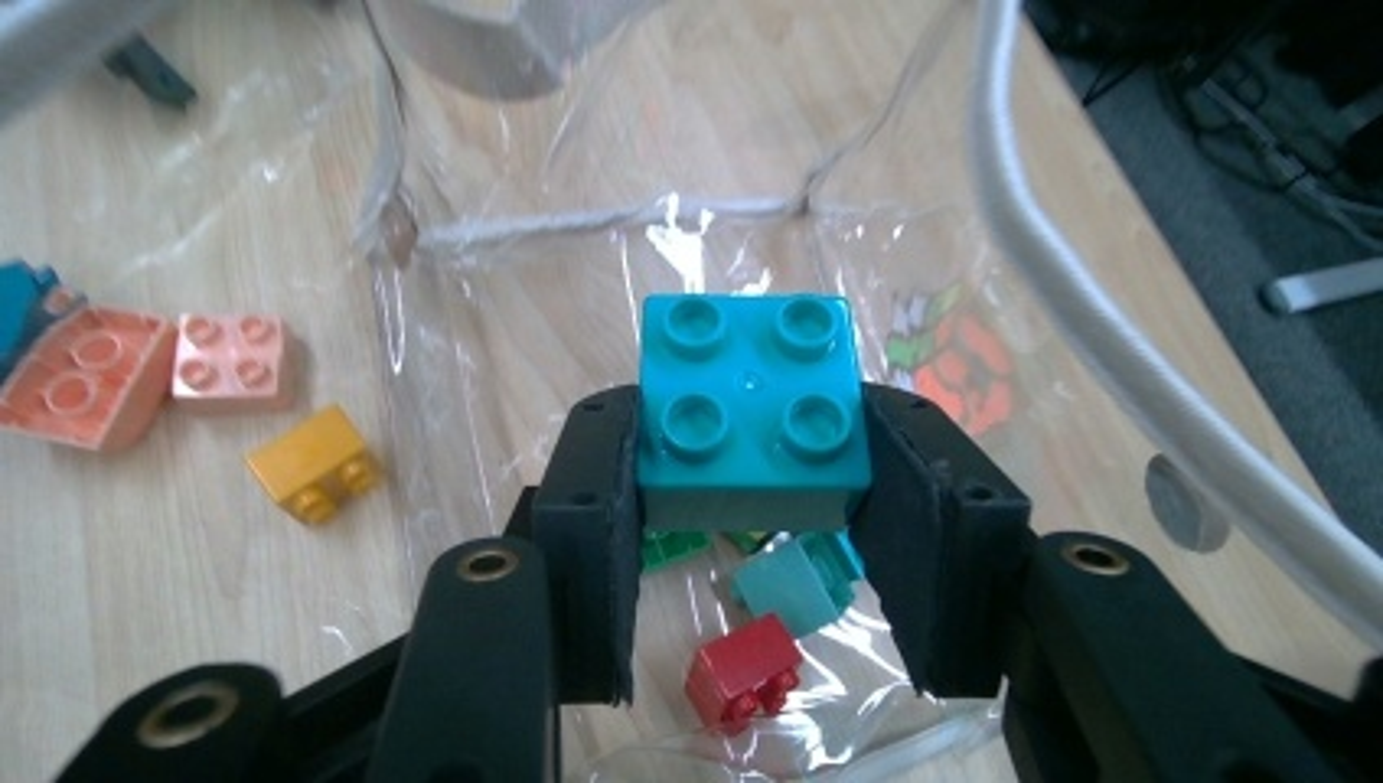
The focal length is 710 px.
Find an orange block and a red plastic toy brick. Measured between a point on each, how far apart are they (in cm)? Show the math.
Orange block: at (83, 393), depth ≈ 22.4 cm
Red plastic toy brick: at (742, 676), depth ≈ 22.8 cm
Difference in the image plane ≈ 22.8 cm
Depth difference = 22.8 − 22.4 = 0.4 cm
Total distance = √(difference in the image plane² + depth difference²) = √(22.8² + 0.4²) = 22.8 cm
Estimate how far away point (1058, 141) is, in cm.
41.4
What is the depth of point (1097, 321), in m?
0.10
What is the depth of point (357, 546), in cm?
24.6
